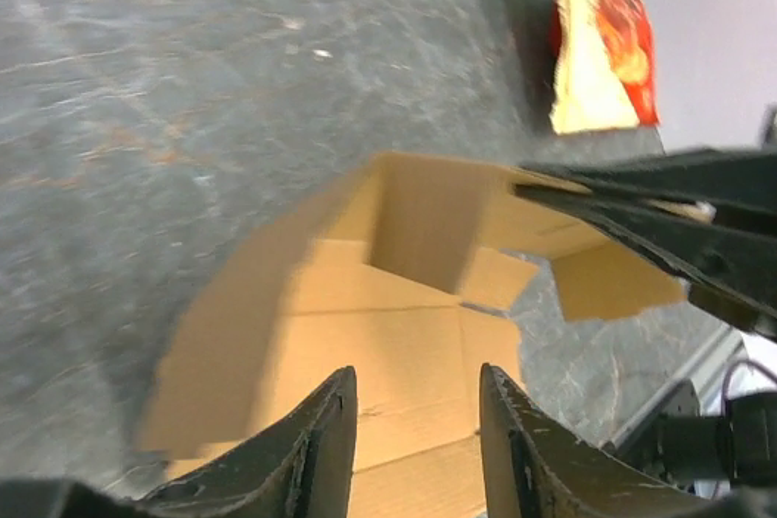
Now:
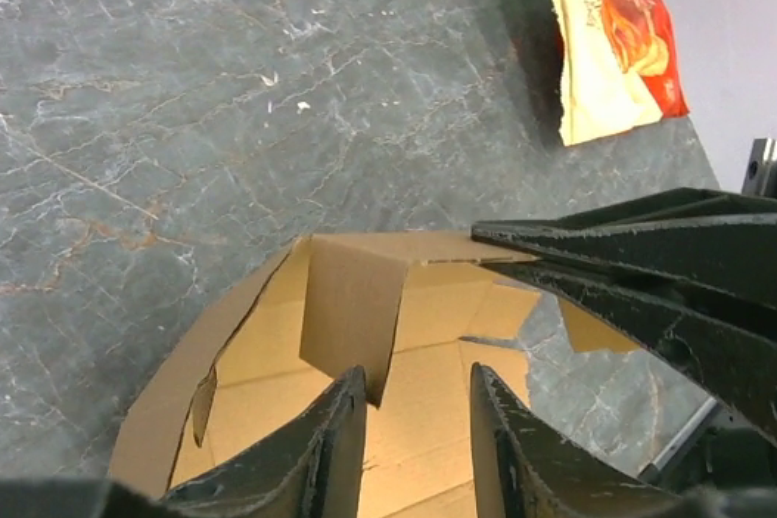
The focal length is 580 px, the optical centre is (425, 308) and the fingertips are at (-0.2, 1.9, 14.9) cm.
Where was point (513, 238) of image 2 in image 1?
[566, 173]
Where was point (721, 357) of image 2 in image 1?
[756, 265]
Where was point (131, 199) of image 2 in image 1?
[157, 113]
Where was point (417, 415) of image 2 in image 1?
[420, 370]
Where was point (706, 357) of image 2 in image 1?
[742, 267]
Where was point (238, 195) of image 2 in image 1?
[256, 128]
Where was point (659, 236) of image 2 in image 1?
[708, 168]
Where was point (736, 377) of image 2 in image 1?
[769, 279]
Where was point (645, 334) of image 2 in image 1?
[684, 252]
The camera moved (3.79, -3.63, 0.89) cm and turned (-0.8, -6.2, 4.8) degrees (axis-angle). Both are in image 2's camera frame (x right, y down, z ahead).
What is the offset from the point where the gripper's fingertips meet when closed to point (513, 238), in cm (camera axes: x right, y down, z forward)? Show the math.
Same point in image 1: (566, 173)
Lens distortion: small
Without the rotation = (566, 173) rotated by (0.8, 6.2, -4.8) degrees = (622, 146)
Parallax in x = 622 - 513 = 109 px
Pixels from centre = 622 - 425 = 197 px
Depth = (focal length * move right - pixels from centre * move ahead) / parallax = (580 * 3.79 - 197 * 0.89) / 109 = (2198.2 - 175.33) / 109 = 2022.87 / 109 = 18.6 cm
Right of the camera = (x - centre x) * depth / focal length = (513 - 425) * 18.6 / 580 = 2.8 cm
Down from the camera = (y - centre y) * depth / focal length = (238 - 308) * 18.6 / 580 = -2.2 cm
From the fingertips = (right, down, depth) - fingertips = (2.8, -2.2, 18.6) - (-0.2, 1.9, 14.9) = (3.0, -4.1, 3.7) cm
Between the fingers? no
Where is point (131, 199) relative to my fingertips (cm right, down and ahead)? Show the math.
Same point in image 1: (157, 113)
Lens distortion: small
Without the rotation = (157, 113) rotated by (0.8, 6.2, -4.8) degrees = (214, 132)
Parallax in x = 214 - 131 = 83 px
Pixels from centre = 214 - 425 = -211 px
Depth = (focal length * move right - pixels from centre * move ahead) / parallax = (580 * 3.79 - (-211) * 0.89) / 83 = (2198.2 - (-187.79)) / 83 = 2385.99 / 83 = 28.7 cm
Right of the camera = (x - centre x) * depth / focal length = (131 - 425) * 28.7 / 580 = -14.5 cm
Down from the camera = (y - centre y) * depth / focal length = (199 - 308) * 28.7 / 580 = -5.4 cm
From the fingertips = (right, down, depth) - fingertips = (-14.5, -5.4, 28.7) - (-0.2, 1.9, 14.9) = (-14.3, -7.3, 13.8) cm
Between the fingers? no
